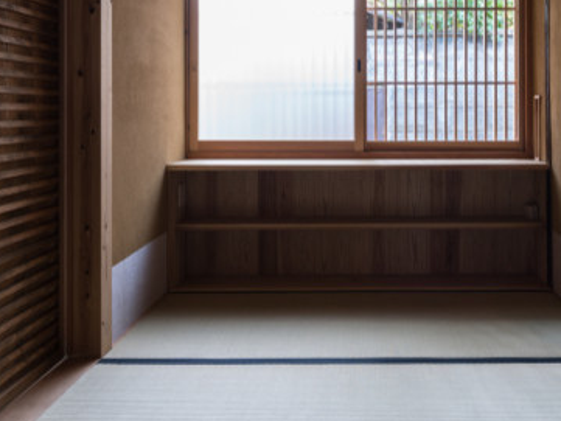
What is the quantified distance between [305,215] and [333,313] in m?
0.89

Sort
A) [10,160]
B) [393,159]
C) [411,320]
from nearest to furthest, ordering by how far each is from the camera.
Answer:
[10,160], [411,320], [393,159]

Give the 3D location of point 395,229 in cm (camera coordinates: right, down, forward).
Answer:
(85, 12, 430)

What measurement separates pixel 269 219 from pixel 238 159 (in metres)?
0.49

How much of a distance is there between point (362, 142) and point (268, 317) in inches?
55.9

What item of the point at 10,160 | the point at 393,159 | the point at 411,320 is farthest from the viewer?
the point at 393,159

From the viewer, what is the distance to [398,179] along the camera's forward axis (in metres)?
4.27

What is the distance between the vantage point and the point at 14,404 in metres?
2.75

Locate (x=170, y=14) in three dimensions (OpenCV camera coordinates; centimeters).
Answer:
(-71, -131, 397)

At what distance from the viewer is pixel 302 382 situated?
9.16 ft

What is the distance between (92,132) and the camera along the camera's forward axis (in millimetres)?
3015

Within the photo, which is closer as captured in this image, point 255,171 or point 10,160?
point 10,160

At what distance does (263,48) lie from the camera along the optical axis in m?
4.35

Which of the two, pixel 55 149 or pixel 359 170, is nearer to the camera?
pixel 55 149

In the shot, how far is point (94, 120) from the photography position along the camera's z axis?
300 centimetres

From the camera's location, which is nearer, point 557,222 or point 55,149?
point 55,149

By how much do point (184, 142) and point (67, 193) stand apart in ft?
4.78

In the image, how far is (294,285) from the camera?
4242 mm

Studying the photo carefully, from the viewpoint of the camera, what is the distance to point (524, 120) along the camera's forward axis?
4111 millimetres

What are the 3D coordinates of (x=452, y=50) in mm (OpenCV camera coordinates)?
(1283, -1181, 4178)

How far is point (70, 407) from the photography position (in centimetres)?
269

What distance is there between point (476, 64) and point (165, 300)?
2.67m

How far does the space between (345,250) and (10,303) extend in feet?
7.59
